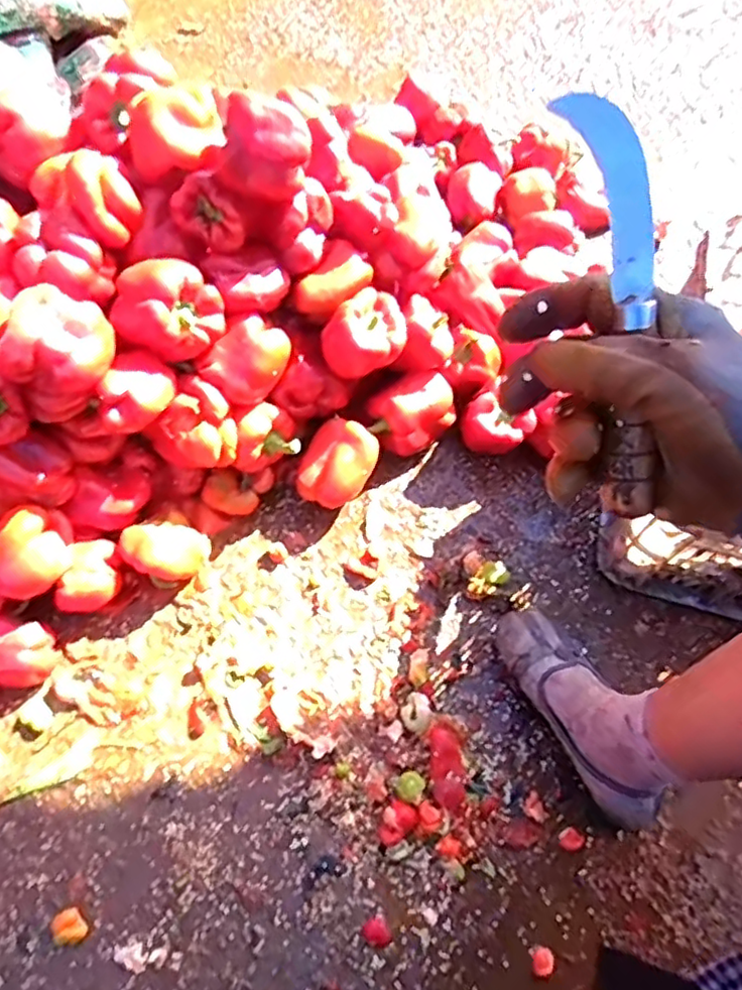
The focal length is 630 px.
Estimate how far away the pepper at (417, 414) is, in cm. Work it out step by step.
Edges: (375, 435), (450, 385)
Actual size: about 11.7 cm
Apparent size = sqrt((450 - 375)^2 + (435 - 385)^2) = 90 px
Distance from the camera = focal length * actual size / apparent size = 630 * 11.7 / 90 = 81.9 cm
